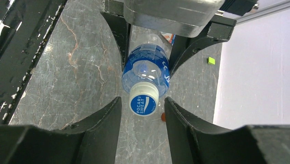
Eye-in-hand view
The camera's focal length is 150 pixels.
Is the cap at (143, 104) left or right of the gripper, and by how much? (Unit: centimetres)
Right 0.1 centimeters.
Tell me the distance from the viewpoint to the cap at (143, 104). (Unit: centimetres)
14.3 centimeters.
